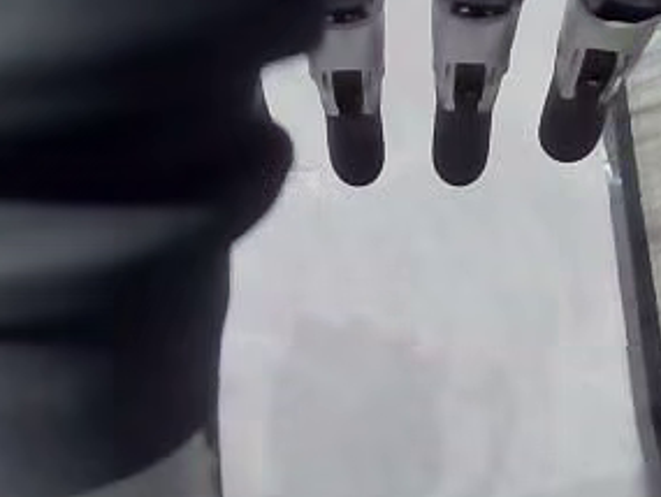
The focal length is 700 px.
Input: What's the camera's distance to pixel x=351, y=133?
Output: 15.9 cm.
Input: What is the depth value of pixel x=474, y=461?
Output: 37.1 cm.
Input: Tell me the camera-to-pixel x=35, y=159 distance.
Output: 5.3 cm.
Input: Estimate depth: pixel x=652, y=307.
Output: 62.1 cm.
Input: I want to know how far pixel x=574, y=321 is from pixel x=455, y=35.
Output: 40.2 cm.
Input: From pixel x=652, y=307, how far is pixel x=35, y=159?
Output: 65.4 cm.
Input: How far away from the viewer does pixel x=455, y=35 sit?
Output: 14.2 cm.
